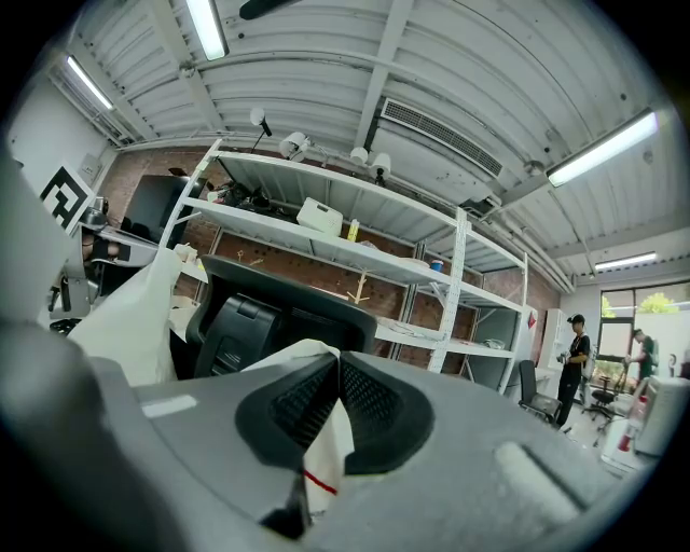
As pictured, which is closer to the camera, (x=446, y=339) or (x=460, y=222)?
(x=446, y=339)

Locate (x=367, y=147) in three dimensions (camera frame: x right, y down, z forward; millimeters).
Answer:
(266, -1322, 1453)

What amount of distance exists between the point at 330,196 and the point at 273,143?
46.68 inches

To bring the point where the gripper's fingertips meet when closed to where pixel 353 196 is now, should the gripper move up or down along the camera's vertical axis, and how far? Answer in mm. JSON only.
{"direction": "up", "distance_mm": 600}

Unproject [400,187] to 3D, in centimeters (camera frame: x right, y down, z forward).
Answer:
(65.5, -96.0, 163.9)

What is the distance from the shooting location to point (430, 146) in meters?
1.132

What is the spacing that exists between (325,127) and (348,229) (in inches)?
49.13

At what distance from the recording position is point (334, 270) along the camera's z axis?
1.498m

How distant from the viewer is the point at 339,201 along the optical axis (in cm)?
120.8

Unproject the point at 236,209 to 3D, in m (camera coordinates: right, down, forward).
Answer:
(-0.620, -0.374, 0.830)

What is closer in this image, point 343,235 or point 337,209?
point 337,209

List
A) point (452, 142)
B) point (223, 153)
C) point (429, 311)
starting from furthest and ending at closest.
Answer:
point (429, 311), point (452, 142), point (223, 153)

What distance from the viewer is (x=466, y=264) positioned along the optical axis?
62.70 inches

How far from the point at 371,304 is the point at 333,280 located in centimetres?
42.0

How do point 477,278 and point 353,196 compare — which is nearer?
point 353,196

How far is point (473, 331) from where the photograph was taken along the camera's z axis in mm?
1515

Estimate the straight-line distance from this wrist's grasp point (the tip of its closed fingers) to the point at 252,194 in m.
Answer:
1.107

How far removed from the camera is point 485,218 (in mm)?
1529

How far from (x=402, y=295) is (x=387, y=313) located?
230 mm

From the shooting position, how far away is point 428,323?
1.541 meters

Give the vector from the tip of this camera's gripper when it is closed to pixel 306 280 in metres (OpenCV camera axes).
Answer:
(-0.312, 0.019, 1.354)

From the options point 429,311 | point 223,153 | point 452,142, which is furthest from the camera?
point 429,311

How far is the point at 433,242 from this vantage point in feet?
4.549

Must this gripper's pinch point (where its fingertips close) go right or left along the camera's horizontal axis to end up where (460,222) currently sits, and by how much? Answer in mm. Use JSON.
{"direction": "right", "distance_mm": 857}

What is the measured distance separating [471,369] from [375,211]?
1.947 meters

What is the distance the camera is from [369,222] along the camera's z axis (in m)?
1.423

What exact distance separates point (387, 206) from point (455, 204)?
118.7 cm
